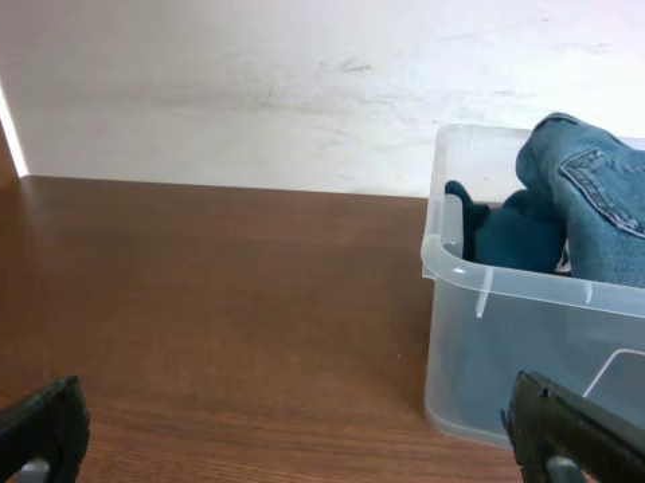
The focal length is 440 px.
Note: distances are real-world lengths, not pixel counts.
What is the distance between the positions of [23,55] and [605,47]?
2.466 feet

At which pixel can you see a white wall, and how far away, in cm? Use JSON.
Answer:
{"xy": [273, 93], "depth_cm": 57.8}

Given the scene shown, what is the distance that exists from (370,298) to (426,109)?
28.3 centimetres

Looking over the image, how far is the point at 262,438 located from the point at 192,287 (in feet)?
0.61

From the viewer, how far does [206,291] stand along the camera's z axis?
41.8 centimetres

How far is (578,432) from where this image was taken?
0.245 feet

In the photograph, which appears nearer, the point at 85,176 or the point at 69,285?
the point at 69,285

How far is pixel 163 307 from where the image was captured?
0.40 m

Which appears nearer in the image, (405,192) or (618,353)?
(618,353)

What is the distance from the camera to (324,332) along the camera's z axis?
37.1 cm

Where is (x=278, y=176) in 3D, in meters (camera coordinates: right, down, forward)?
(-0.064, -0.095, 0.635)

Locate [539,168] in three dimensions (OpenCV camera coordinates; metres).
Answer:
(0.168, -0.057, 0.346)

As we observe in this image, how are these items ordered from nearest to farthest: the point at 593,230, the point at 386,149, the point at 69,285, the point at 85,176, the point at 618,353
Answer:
the point at 618,353, the point at 593,230, the point at 69,285, the point at 386,149, the point at 85,176

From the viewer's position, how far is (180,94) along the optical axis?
0.59 metres

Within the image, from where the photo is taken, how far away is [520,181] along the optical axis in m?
0.41

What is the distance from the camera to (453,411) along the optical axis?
0.904ft

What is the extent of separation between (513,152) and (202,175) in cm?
42.7

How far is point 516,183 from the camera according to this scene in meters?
0.44

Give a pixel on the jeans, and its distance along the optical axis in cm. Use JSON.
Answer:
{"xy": [637, 201], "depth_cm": 27.9}
